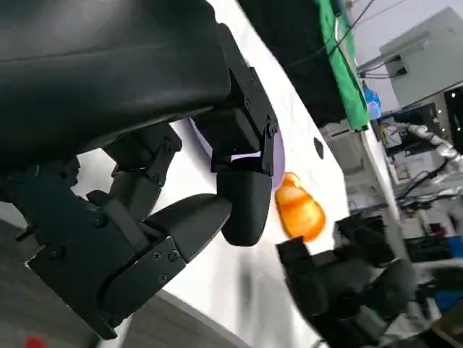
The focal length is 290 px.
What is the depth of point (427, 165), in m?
2.583
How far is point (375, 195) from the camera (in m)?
2.282
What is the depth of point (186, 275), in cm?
21.9
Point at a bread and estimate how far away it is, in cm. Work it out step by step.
Pixel: (299, 209)
Opposite edges: (280, 220), (312, 196)
Apparent span = sqrt((312 - 280)^2 + (220 - 196)^2) = 40 px
Actual span: about 5.6 cm
Distance from the camera = focal length * actual span / apparent span = 290 * 5.6 / 40 = 40.6 cm
